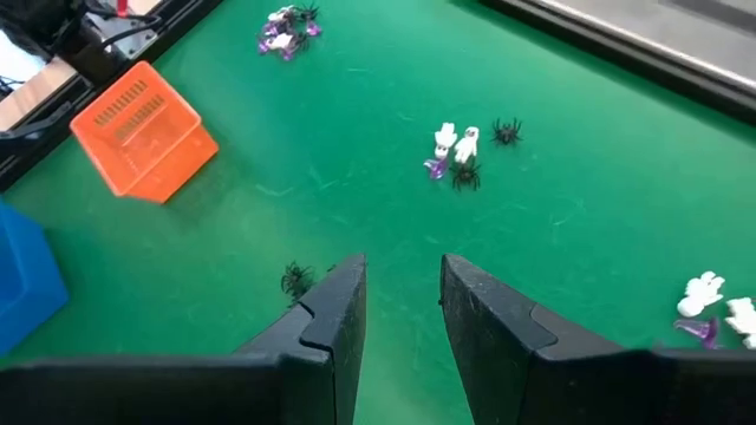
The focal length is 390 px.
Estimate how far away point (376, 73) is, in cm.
42.9
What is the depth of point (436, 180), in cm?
36.0
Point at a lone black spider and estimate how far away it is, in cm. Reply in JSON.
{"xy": [295, 280], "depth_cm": 35.5}
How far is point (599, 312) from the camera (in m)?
0.28
